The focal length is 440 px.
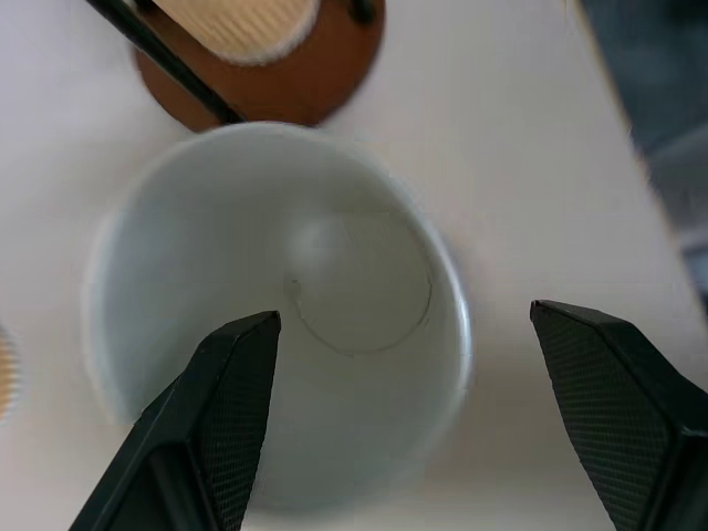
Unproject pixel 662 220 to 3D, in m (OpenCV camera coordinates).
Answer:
(0.115, -0.018, 0.161)

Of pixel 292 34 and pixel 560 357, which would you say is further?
pixel 292 34

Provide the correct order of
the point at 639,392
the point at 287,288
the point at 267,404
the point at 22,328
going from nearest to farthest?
the point at 639,392 < the point at 267,404 < the point at 287,288 < the point at 22,328

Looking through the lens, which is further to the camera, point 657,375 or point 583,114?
point 583,114

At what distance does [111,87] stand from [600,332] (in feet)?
0.694

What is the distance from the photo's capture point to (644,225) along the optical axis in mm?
161

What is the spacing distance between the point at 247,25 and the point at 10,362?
0.179 metres

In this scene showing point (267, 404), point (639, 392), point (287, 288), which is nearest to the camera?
point (639, 392)

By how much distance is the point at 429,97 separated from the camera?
173 millimetres

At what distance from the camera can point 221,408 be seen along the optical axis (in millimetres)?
67

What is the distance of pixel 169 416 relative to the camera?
0.202ft

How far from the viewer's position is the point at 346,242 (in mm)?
161

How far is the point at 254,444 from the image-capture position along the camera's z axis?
82 millimetres

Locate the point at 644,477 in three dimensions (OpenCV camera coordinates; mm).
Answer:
(43, 31, 64)

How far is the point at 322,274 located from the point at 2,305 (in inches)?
6.03

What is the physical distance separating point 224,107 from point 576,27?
139 mm

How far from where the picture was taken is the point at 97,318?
0.295 feet

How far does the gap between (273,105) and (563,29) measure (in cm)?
11.7

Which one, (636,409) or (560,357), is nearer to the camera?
(636,409)

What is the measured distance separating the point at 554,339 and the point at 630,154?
11.0 centimetres

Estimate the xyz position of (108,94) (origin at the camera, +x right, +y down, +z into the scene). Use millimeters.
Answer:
(-109, -77, 192)

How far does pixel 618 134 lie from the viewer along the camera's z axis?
0.164 meters

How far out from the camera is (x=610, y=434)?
72mm
